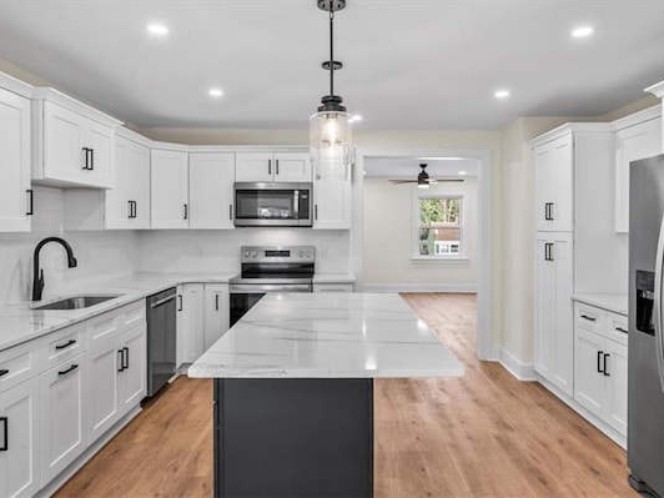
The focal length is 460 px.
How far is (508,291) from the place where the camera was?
482 centimetres

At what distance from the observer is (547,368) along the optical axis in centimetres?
403

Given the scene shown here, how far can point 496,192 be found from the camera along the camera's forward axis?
499 centimetres

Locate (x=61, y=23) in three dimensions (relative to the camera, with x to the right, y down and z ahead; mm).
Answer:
(-1464, -1225, 2501)

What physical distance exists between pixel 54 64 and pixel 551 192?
397 cm

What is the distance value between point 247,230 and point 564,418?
3.51 metres

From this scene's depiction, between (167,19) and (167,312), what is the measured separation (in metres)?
2.47

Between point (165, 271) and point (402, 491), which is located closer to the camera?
point (402, 491)

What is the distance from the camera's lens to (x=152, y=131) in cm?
513

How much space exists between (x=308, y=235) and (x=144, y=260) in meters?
1.84

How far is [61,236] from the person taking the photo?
3594 mm

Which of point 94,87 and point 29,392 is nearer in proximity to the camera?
point 29,392

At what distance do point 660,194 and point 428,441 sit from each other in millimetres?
2019

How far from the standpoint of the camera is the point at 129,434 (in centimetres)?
318

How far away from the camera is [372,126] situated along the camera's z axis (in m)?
4.85

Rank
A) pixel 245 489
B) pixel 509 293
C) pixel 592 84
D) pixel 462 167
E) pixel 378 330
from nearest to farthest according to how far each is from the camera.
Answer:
pixel 245 489
pixel 378 330
pixel 592 84
pixel 509 293
pixel 462 167

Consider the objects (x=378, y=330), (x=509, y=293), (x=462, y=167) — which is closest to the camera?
(x=378, y=330)

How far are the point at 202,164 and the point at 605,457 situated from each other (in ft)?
13.9

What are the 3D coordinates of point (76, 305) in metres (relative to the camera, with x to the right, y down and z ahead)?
(-1.84, 0.40, 3.32)

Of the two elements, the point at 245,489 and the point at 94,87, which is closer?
the point at 245,489

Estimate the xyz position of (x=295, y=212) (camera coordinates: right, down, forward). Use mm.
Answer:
(-379, -375, 4744)

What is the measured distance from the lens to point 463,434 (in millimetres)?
3157

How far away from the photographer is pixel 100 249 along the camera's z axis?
13.7 feet
